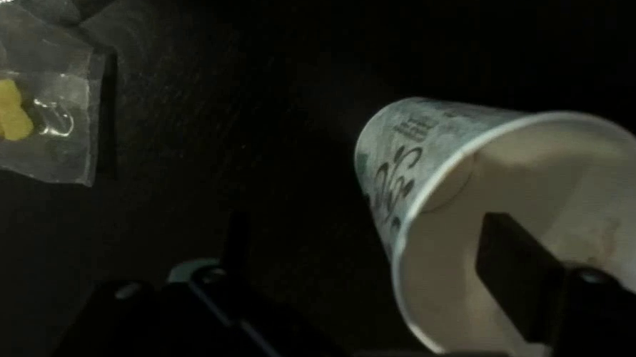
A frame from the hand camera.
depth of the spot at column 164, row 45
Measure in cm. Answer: The spot at column 164, row 45 sits about 23.4 centimetres away.
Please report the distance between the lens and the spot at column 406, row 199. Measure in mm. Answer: It's roughly 168 millimetres from the lens.
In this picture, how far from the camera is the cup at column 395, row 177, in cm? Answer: It's 19.0 centimetres away.
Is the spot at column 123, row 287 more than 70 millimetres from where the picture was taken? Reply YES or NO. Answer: YES
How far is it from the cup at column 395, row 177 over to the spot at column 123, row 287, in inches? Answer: roughly 4.3 inches
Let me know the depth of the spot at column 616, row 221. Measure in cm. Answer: It's 18.8 centimetres away.
